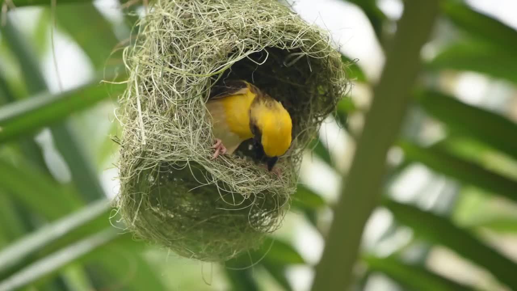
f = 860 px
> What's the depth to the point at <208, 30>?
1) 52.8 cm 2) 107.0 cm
1)
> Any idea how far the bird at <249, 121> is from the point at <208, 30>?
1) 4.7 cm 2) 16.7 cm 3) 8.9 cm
3)
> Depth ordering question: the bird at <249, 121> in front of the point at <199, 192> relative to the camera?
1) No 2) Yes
1)
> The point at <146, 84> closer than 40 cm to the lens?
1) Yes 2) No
2)
